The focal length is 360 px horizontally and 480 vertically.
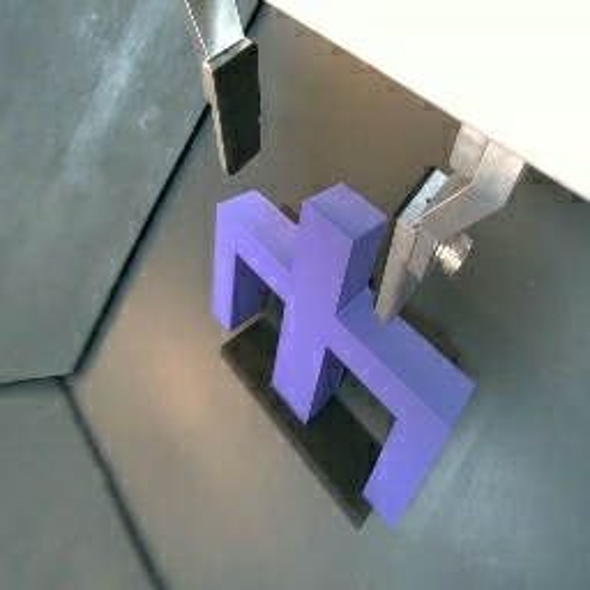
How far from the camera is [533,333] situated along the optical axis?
7.94 inches

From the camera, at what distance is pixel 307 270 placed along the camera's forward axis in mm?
179

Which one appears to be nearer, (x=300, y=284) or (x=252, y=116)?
(x=252, y=116)

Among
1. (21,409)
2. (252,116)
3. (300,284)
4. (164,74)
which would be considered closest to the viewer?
(252,116)

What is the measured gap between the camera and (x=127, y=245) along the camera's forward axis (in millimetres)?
333

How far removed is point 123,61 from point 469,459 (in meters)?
0.347

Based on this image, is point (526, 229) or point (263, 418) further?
point (263, 418)

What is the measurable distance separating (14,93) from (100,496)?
264mm

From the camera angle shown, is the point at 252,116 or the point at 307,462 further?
the point at 307,462

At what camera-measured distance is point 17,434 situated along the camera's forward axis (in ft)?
1.059

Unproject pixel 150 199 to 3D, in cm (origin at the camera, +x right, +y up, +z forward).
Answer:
(-12.6, 6.6, 33.0)

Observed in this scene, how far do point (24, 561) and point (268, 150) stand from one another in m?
0.304

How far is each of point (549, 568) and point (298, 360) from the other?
15.1 cm

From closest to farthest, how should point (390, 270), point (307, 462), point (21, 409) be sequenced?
point (390, 270), point (307, 462), point (21, 409)

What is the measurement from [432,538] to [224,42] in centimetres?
22.0

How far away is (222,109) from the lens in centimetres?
14.5

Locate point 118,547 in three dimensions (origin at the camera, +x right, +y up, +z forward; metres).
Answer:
(-0.135, -0.151, 0.284)

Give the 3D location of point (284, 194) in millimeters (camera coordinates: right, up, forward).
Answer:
(-3, 60, 286)

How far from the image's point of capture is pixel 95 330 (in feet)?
1.161

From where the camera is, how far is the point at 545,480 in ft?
0.621

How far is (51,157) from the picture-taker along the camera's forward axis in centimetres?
31.0

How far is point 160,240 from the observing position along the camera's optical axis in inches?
13.20

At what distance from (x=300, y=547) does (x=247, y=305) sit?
12.7 centimetres
